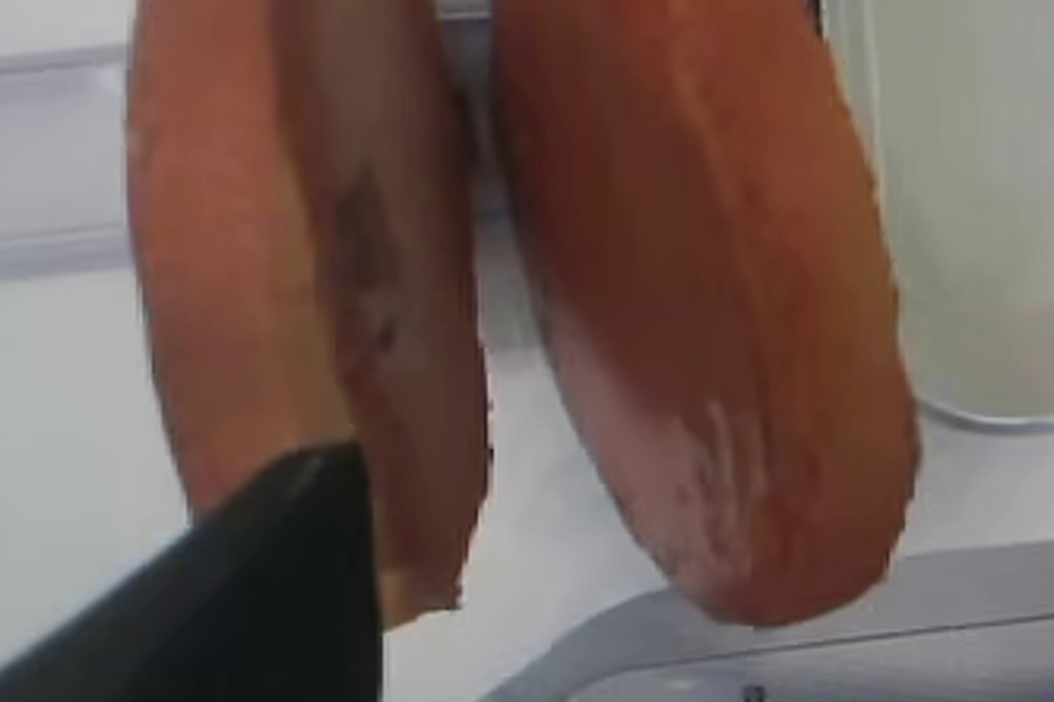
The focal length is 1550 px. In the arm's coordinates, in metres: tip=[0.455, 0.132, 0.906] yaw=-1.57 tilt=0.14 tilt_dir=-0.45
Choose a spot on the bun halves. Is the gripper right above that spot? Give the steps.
Bun halves: at (694, 241)
Going straight down, the gripper lands at: (742, 343)
Offset right in the image ≈ -0.004 m
Offset up in the image ≈ 0.007 m
Image right, in the arm's axes = (cos(yaw), sin(yaw)) = (cos(-1.57), sin(-1.57)) = (0.001, -1.000)
Image up, in the arm's axes = (-sin(yaw), cos(yaw)) = (1.000, 0.001)
Move = offset right × image right + offset up × image up = -0.004 × (0.001, -1.000) + 0.007 × (1.000, 0.001) = (0.007, 0.004) m
Goal = tip + move = (0.455, 0.132) + (0.007, 0.004) = (0.462, 0.136) m
Length of the move = √(0.007² + 0.004²) = 0.008 m
Lined up (within 0.02 m)? 0.008 < 0.02, so yes
